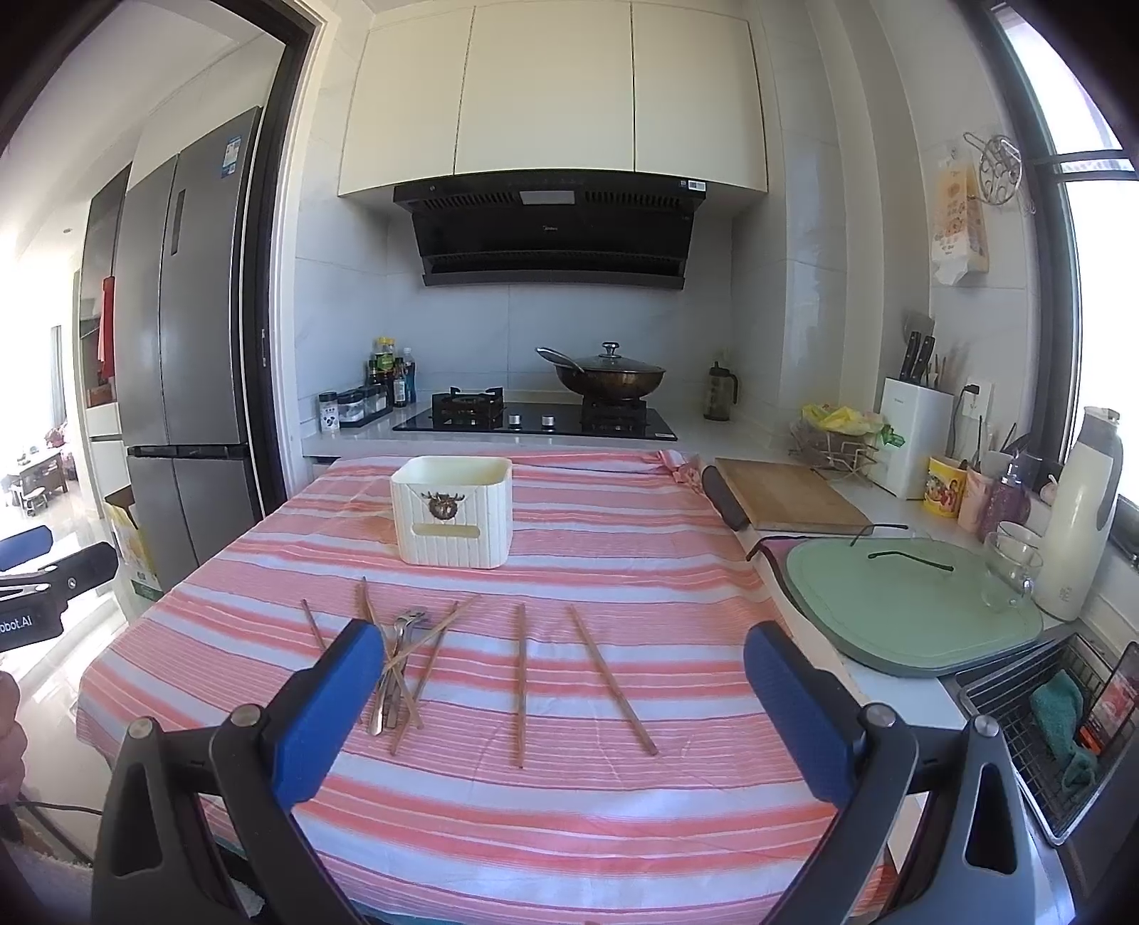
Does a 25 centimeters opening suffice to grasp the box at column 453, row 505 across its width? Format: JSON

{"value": true}

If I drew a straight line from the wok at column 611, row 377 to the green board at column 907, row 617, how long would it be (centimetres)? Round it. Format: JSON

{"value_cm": 93}

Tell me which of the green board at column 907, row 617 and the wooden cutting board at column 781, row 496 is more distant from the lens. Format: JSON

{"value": "wooden cutting board"}

